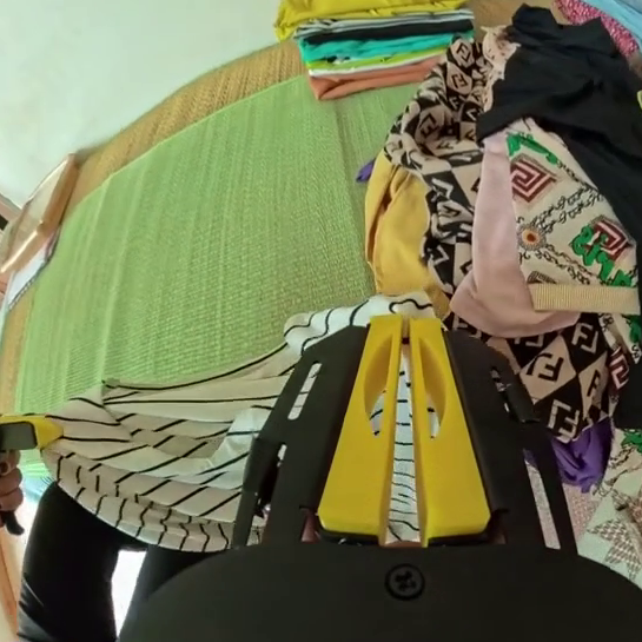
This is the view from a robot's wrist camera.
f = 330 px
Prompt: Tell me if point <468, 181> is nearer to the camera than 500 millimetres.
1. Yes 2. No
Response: 1

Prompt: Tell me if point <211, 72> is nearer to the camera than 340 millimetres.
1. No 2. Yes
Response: 1

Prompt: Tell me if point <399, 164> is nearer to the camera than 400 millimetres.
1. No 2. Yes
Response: 2

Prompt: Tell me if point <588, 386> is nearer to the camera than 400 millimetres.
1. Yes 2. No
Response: 1

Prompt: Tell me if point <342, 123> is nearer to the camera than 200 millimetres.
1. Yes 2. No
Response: 2

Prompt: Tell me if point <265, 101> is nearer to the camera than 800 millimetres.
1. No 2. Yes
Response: 2

